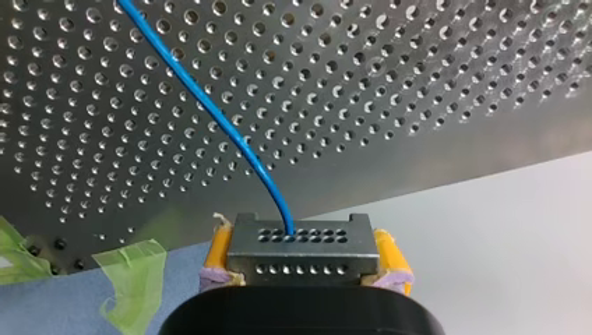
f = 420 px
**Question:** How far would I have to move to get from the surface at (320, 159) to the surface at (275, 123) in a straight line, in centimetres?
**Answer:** 5.1 centimeters

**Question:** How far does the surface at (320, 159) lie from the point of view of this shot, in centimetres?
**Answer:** 35.3 centimeters

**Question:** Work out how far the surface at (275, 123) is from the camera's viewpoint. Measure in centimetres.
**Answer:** 33.1 centimeters

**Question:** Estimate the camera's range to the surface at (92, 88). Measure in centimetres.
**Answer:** 30.7 centimeters

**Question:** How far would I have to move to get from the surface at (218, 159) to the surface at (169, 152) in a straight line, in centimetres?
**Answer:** 4.0 centimeters

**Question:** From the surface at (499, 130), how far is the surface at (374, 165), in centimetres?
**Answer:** 10.2 centimeters

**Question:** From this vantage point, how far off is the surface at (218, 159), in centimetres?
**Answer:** 35.4 centimeters

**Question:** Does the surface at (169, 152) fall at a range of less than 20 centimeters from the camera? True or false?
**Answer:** False

